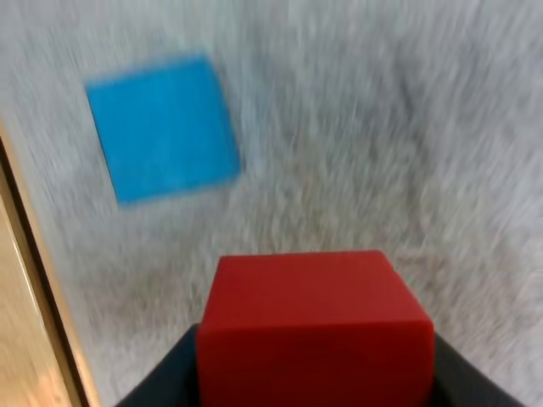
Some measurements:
If the camera image were flipped horizontally, on which side of the red cube at 308,330 would the blue cube at 163,122 appear, left or right?
Options: left | right
=> right
Which way would a fan aimed from the blue cube at 163,122 at the red cube at 308,330 push the air, left or right as seen by the camera?
Options: right | left
=> right
In a re-render with exponential distance fog, which would show weaker contrast, the blue cube at 163,122 or the red cube at 308,330?
Options: the red cube | the blue cube
=> the blue cube
At a constant speed, which of the red cube at 308,330 or the blue cube at 163,122 would the camera reach later if heading straight for it?
Options: the red cube | the blue cube
=> the blue cube
